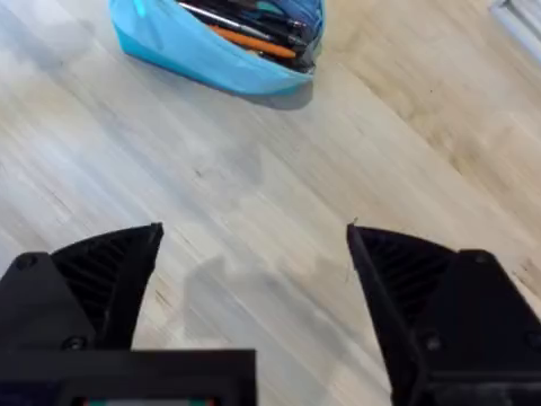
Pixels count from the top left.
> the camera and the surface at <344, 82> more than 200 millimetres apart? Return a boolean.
true
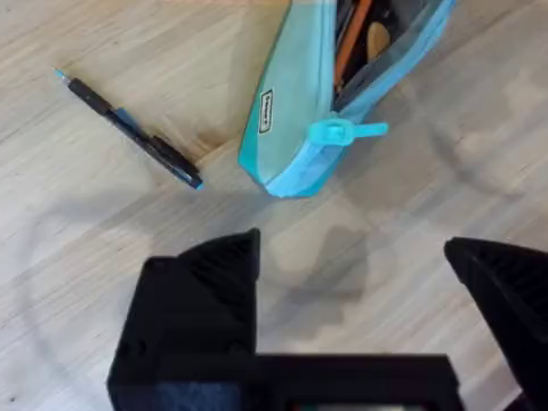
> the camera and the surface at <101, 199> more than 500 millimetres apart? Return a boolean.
false
